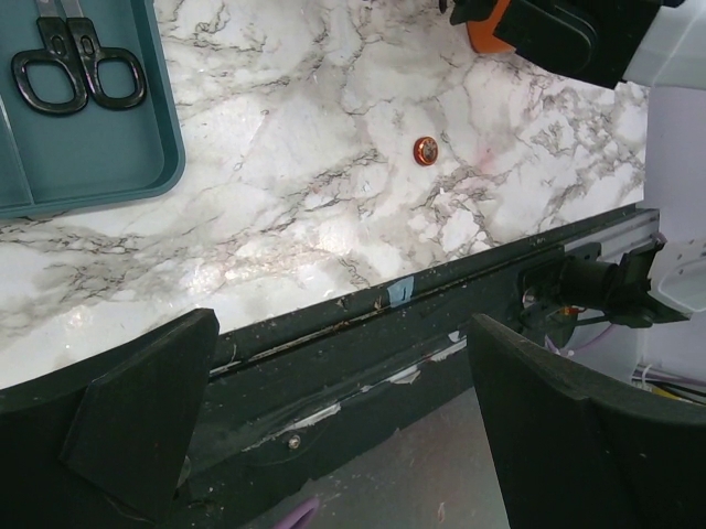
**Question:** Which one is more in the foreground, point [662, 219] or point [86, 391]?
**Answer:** point [86, 391]

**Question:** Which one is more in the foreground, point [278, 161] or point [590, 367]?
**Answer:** point [278, 161]

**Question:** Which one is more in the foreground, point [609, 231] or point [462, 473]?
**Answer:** point [462, 473]

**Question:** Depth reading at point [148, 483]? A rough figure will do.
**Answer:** approx. 102 mm

